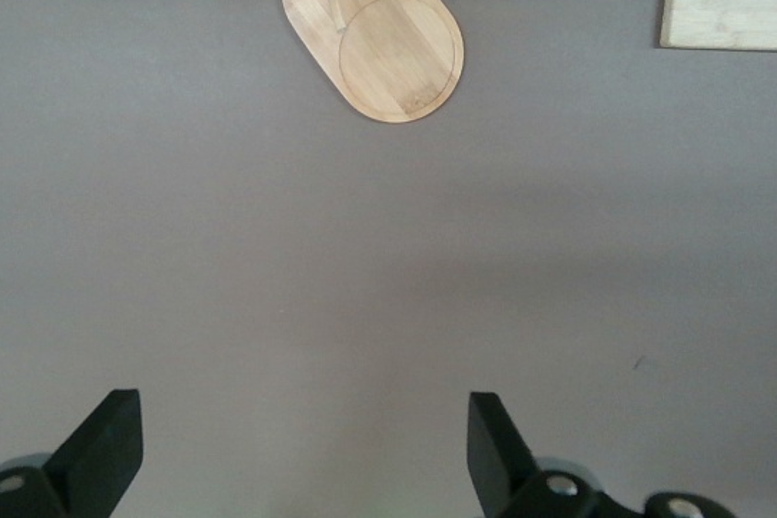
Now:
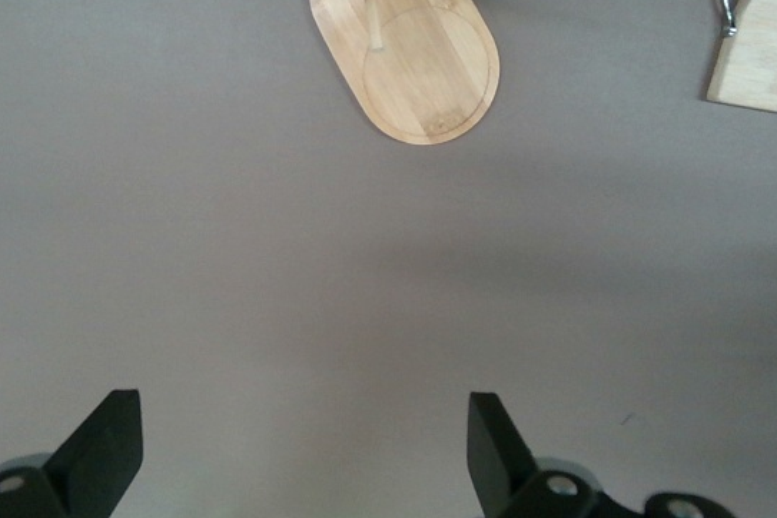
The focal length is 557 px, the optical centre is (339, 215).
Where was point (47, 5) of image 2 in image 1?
[53, 42]
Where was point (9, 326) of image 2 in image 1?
[45, 342]
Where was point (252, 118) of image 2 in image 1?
[245, 118]
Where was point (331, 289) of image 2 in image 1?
[337, 270]
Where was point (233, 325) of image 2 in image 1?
[251, 315]
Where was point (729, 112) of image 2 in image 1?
[683, 55]
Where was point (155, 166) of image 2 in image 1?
[162, 175]
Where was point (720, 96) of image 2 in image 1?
[671, 41]
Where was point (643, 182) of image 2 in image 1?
[614, 131]
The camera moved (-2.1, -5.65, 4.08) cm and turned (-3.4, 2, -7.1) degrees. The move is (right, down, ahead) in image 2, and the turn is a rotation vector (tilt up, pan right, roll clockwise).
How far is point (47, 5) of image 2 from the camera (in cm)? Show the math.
In image 1: (53, 42)
Lens distortion: small
With the camera's turn undone = (53, 42) rotated by (3.4, -2, 7.1) degrees = (48, -36)
Shift in y = -36 − 5 = -41 px
Pixels from centre = -36 − 215 = -251 px
Depth = (focal length × move down − pixels from centre × move ahead) ÷ shift = (557 × (-5.65) − (-251) × 4.08) ÷ (-41) = (-3147.05 − (-1024.08)) ÷ (-41) = -2122.97 ÷ (-41) = 51.8 cm
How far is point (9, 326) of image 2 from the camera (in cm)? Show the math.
In image 1: (45, 342)
Lens distortion: small
With the camera's turn undone = (45, 342) rotated by (3.4, -2, 7.1) degrees = (11, 271)
Shift in y = 271 − 326 = -55 px
Pixels from centre = 271 − 215 = 56 px
Depth = (focal length × move down − pixels from centre × move ahead) ÷ shift = (557 × (-5.65) − 56 × 4.08) ÷ (-55) = (-3147.05 − 228.48) ÷ (-55) = -3375.53 ÷ (-55) = 61.4 cm
